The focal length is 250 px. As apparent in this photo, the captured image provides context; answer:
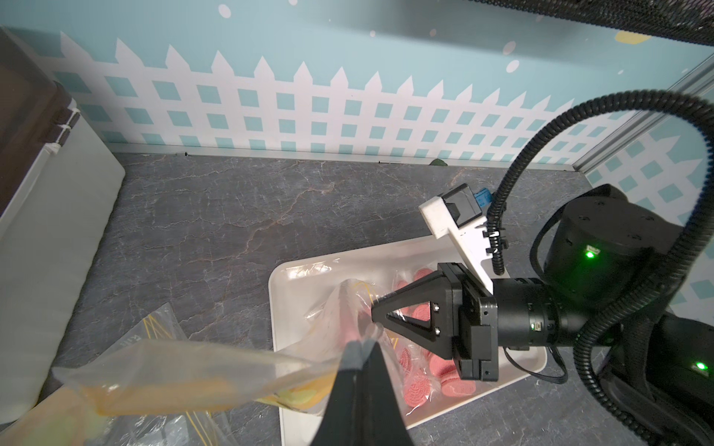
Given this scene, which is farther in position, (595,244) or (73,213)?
(73,213)

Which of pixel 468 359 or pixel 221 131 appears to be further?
pixel 221 131

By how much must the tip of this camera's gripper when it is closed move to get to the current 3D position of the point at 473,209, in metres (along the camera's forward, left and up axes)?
(0.116, -0.096, 0.056)

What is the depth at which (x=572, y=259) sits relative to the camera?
181 mm

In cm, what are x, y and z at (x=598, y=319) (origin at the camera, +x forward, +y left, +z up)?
(17.3, -16.5, -6.7)

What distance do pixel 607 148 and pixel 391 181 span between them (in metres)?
0.577

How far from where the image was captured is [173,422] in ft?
0.921

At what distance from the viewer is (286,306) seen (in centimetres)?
35.4

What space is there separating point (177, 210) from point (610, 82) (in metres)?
0.826

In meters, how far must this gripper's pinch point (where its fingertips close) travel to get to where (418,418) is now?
0.302

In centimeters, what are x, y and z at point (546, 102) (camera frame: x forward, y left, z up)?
(51.4, -38.3, 22.0)

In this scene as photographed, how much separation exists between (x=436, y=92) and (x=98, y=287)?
585mm

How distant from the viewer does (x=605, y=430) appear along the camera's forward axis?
1.204 feet

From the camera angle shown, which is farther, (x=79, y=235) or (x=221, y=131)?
(x=221, y=131)

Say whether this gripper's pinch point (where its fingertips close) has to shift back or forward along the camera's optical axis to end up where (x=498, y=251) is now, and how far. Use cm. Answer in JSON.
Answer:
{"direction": "forward", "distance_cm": 12.3}

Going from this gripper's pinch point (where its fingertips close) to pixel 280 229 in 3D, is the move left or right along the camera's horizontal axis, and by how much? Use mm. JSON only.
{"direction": "left", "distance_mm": 133}

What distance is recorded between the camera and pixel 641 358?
166 millimetres

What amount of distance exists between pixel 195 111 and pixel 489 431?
641 mm

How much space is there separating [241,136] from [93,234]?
257 mm

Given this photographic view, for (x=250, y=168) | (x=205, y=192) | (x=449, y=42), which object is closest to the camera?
(x=449, y=42)

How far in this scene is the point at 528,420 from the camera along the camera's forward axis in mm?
353

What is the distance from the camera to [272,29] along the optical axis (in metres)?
0.347

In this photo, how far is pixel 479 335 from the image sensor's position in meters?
0.197

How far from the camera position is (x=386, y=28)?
36.6 centimetres

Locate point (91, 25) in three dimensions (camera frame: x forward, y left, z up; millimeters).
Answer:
(314, 340, 226)

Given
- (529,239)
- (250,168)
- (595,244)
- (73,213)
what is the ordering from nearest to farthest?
1. (595,244)
2. (73,213)
3. (250,168)
4. (529,239)

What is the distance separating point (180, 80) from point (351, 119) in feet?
0.914
